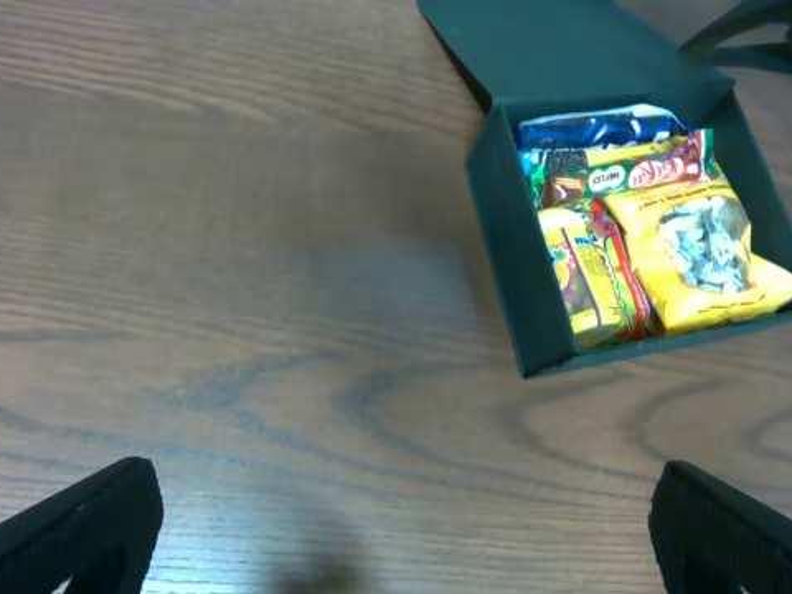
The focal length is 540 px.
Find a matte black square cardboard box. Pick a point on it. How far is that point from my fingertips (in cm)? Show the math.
Where the fingertips would meet: at (395, 486), depth ≈ 9.5 cm
Matte black square cardboard box: at (553, 56), depth ≈ 44.8 cm
Forward = object depth - fingertip depth = 44.8 - 9.5 = 35.3 cm
Right of the fingertips ≈ 12.9 cm
Down from the fingertips ≈ -23.5 cm
Distance = sqrt(forward^2 + right^2 + down^2) = sqrt(35.3^2 + 12.9^2 + (-23.5)^2) = 44.3 cm
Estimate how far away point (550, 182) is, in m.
0.387
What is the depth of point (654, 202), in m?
0.394
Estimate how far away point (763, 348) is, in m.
0.431
